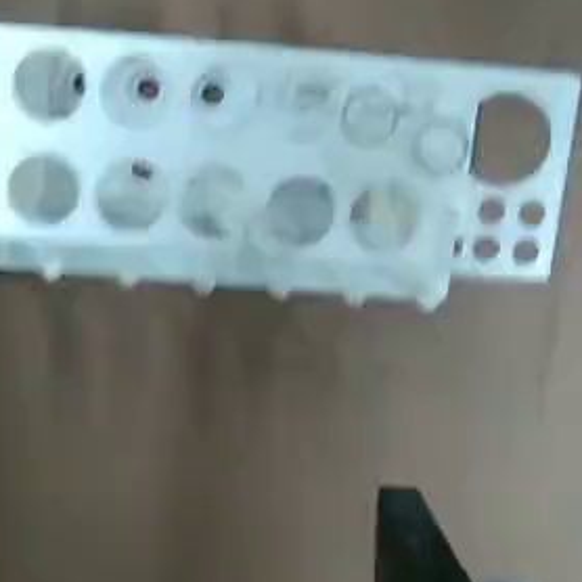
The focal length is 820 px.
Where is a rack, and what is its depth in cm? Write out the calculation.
Location: (225, 160)
Endpoints: (217, 287), (237, 43)
Size in the image = sqrt((237 - 217)**2 + (287 - 43)**2) = 245 px
True size ~ 8.3 cm
Distance = focal length * true size / size in the image = 820 * 8.3 / 245 = 27.8 cm
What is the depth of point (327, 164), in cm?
26.4
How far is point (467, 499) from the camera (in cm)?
39.0
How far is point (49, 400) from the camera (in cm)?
37.9
